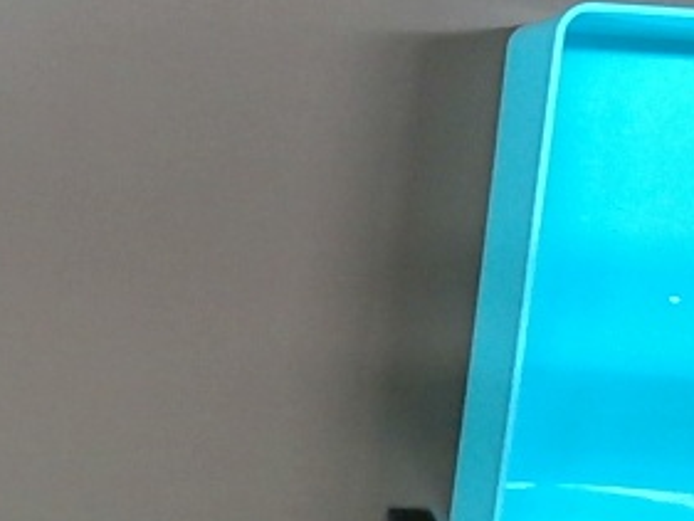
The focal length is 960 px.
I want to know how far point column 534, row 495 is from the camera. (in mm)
603 mm

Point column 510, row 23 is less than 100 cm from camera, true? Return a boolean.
true

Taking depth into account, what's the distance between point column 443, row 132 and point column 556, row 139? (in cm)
6.3 cm

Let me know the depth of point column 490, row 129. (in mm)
546 mm

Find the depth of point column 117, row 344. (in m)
0.546 m

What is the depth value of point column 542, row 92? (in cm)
45.5 cm

